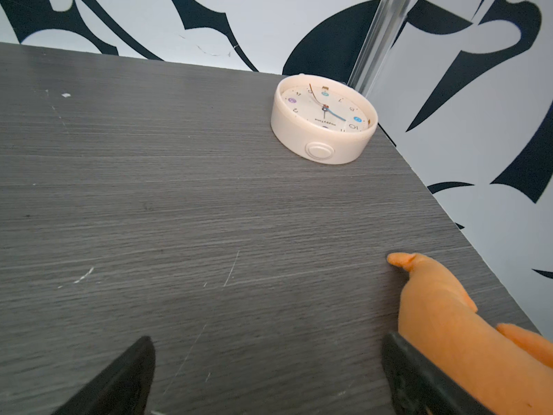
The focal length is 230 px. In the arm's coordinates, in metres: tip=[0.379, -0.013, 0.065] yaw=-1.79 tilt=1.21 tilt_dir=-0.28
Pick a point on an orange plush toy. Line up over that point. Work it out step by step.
Orange plush toy: pixel (514, 370)
Where the gripper would land: (265, 367)
Offset right in the image ≈ 0.102 m
Offset up in the image ≈ -0.007 m
Image right, in the arm's axes = (cos(yaw), sin(yaw)) = (cos(-1.79), sin(-1.79)) = (-0.217, -0.976)
Image up, in the arm's axes = (-sin(yaw), cos(yaw)) = (0.976, -0.217)
Move = offset right × image right + offset up × image up = 0.102 × (-0.217, -0.976) + (-0.007) × (0.976, -0.217) = (-0.029, -0.098) m
New position = tip + move = (0.379, -0.013) + (-0.029, -0.098) = (0.350, -0.111) m
Length of the move = √((-0.029)² + (-0.098)²) = 0.102 m
Lined up already (within 0.02 m)? 0.102 ≥ 0.02, so no
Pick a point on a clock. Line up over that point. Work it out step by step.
Clock: pixel (322, 117)
Where the gripper would land: (265, 367)
Offset right in the image ≈ 0.052 m
Offset up in the image ≈ 0.218 m
Image right, in the arm's axes = (cos(yaw), sin(yaw)) = (cos(-1.79), sin(-1.79)) = (-0.217, -0.976)
Image up, in the arm's axes = (-sin(yaw), cos(yaw)) = (0.976, -0.217)
Move = offset right × image right + offset up × image up = 0.052 × (-0.217, -0.976) + 0.218 × (0.976, -0.217) = (0.201, -0.098) m
New position = tip + move = (0.379, -0.013) + (0.201, -0.098) = (0.580, -0.111) m
Length of the move = √(0.201² + (-0.098)²) = 0.224 m
Lined up already (within 0.02 m)? 0.224 ≥ 0.02, so no
